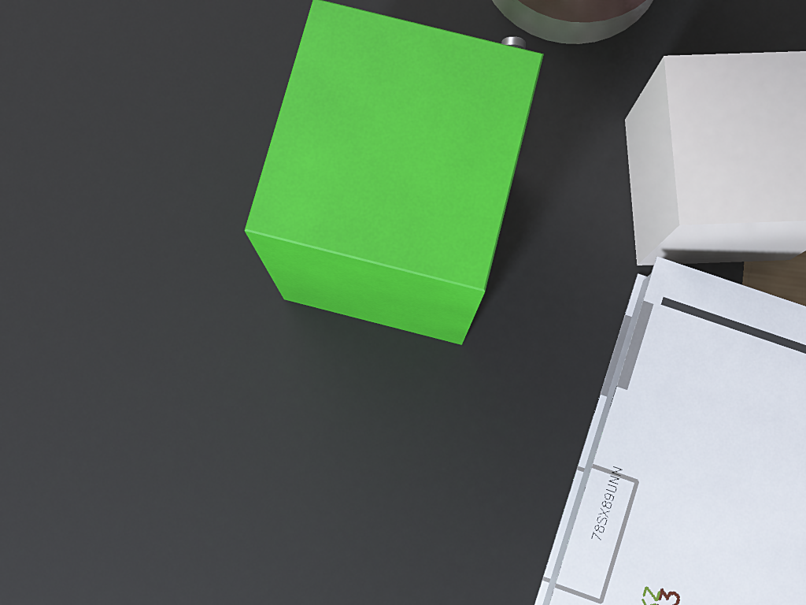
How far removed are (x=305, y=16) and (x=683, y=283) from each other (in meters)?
0.145

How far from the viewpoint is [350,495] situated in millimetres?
293

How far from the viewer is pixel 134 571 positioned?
0.289 m

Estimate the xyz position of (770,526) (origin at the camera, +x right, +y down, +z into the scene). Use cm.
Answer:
(9.8, 6.0, 26.9)

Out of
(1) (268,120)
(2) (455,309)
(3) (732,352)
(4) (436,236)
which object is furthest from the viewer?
(1) (268,120)

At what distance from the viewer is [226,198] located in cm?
31.0

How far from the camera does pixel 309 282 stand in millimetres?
265

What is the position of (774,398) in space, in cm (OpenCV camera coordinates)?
(10.2, 2.6, 27.5)

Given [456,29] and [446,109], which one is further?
[456,29]

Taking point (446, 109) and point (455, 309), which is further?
point (455, 309)

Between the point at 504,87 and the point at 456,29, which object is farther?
the point at 456,29

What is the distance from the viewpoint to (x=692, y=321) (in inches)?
10.99

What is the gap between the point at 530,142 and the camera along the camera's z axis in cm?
31.4

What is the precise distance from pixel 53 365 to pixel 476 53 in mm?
158

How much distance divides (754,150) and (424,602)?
0.505 ft

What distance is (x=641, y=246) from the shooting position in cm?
30.0

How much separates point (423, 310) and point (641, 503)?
0.257 ft

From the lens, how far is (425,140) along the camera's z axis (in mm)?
228

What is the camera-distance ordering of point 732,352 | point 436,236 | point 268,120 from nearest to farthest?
point 436,236 < point 732,352 < point 268,120

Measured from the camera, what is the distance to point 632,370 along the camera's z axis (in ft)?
0.907

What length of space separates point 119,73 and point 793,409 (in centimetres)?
22.4

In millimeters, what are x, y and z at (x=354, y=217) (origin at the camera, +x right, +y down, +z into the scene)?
(-11, -19, 225)

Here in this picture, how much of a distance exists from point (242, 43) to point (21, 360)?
119mm
